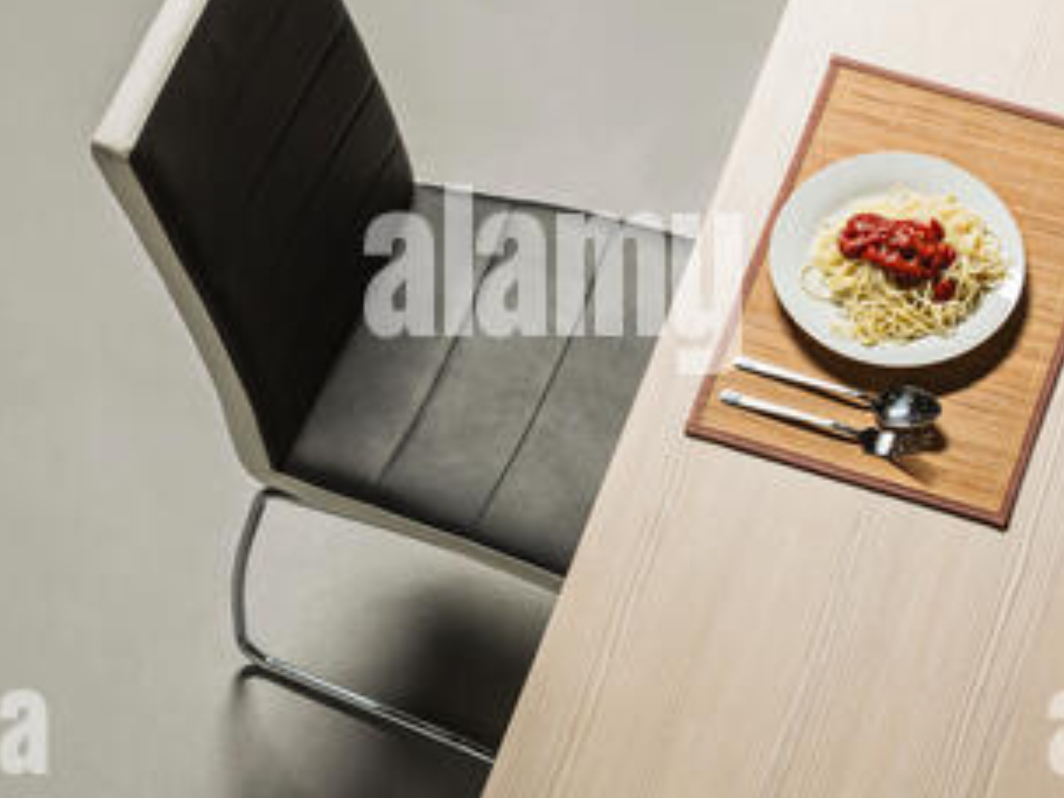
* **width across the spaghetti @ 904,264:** 0.7 ft
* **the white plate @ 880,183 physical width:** 0.8 ft
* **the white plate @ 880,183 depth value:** 7.7 ft
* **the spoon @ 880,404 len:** 0.7 ft
